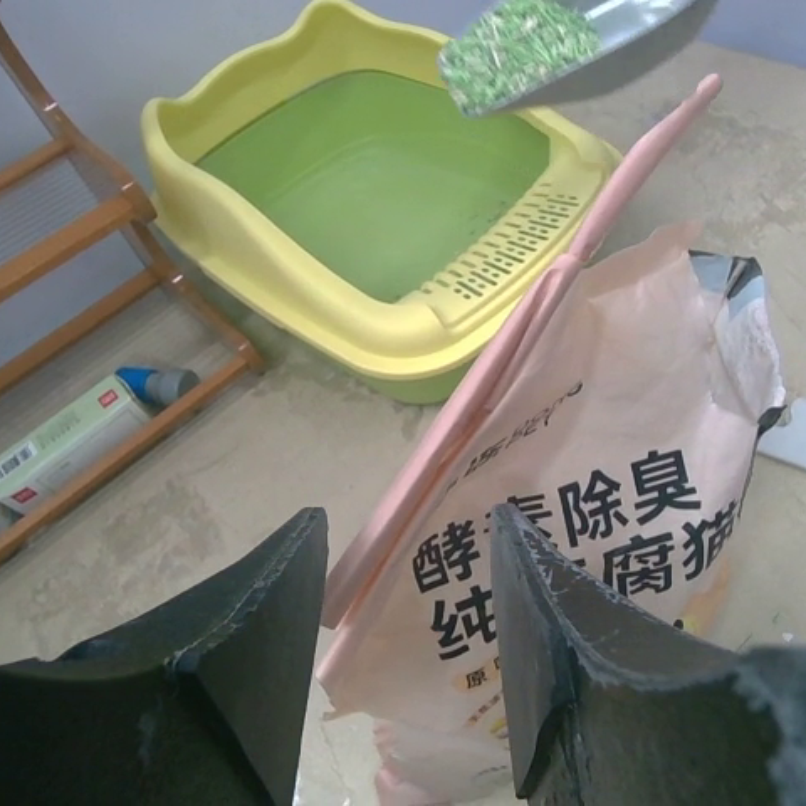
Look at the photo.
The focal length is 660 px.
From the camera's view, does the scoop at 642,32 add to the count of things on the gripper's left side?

no

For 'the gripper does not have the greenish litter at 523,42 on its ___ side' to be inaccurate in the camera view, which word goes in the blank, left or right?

right

